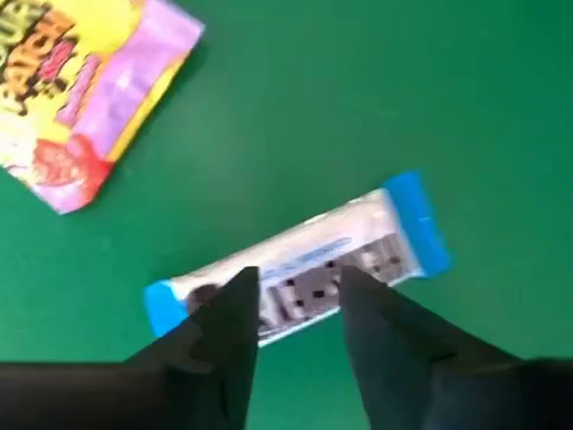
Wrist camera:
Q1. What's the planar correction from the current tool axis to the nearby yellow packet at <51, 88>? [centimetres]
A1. 8.3 cm to the left / 5.2 cm up

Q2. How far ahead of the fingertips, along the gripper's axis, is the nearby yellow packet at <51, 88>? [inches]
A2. ~1.5 in

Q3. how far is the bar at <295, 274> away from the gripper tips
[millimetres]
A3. ~11 mm

